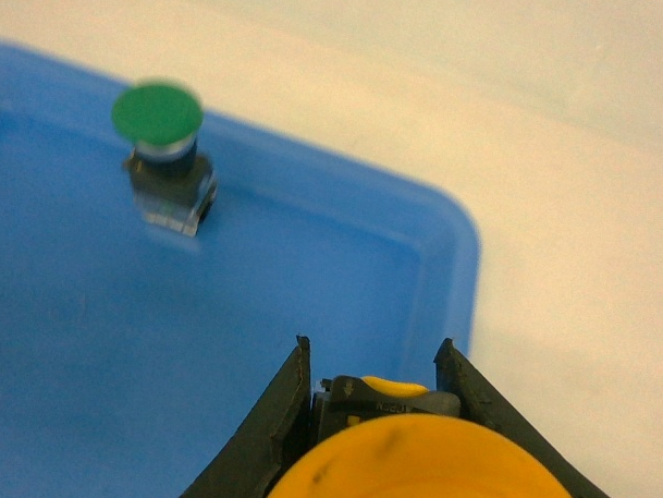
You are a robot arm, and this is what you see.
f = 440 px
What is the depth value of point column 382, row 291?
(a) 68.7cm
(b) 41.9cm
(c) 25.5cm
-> (c)
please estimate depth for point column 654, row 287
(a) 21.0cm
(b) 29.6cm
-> (b)
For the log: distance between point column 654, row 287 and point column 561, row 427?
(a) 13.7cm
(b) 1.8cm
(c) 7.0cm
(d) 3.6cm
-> (a)
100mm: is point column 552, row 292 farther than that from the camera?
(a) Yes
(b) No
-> (a)
